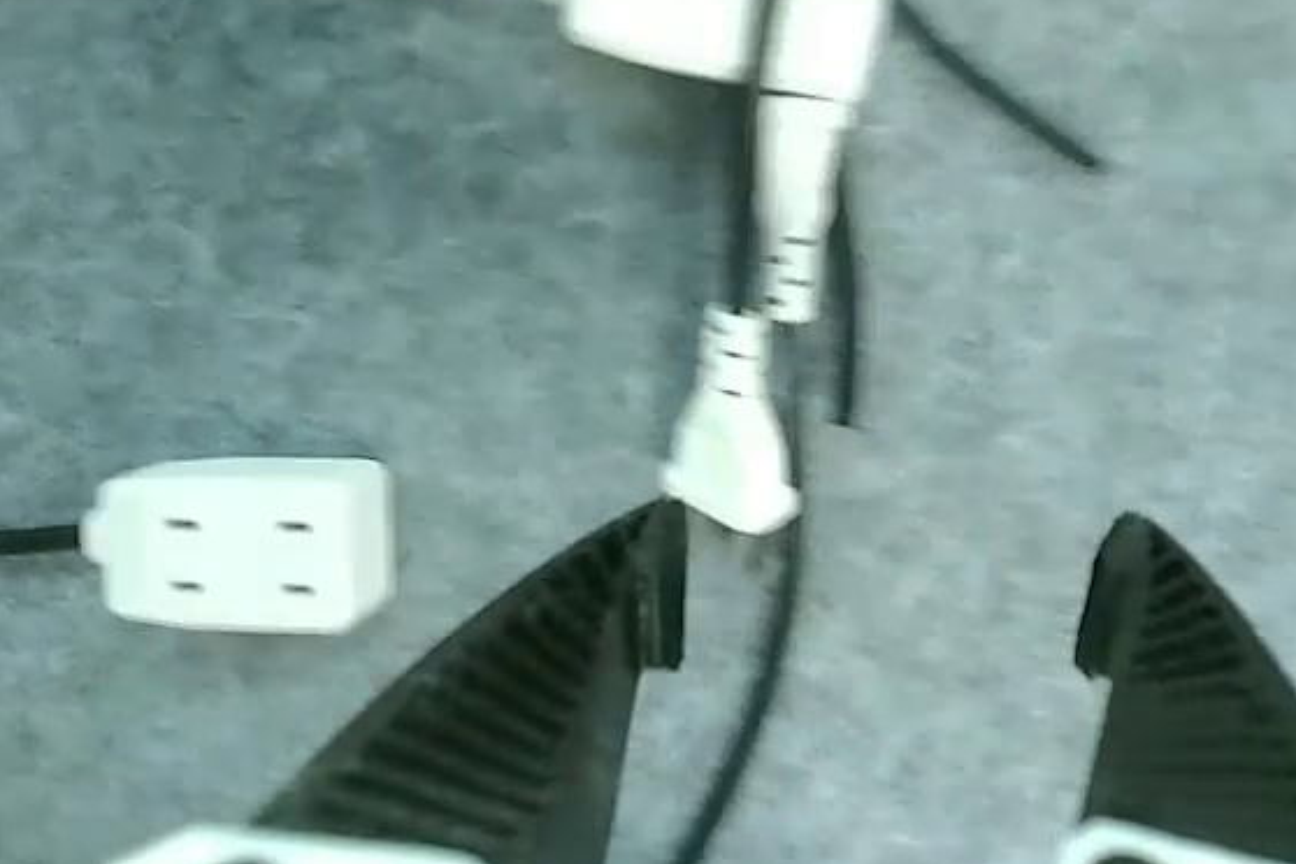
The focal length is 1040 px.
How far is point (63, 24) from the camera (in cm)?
19.8
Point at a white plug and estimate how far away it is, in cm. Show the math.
Location: (254, 546)
Endpoints: (82, 545), (391, 545)
Span in pixels = 391 − 82 = 309 px
True span ≈ 5.8 cm
Depth = focal length × true span / span in pixels = 1040 × 5.8 / 309 = 19.5 cm
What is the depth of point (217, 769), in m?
0.215
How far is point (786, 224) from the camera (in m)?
0.178
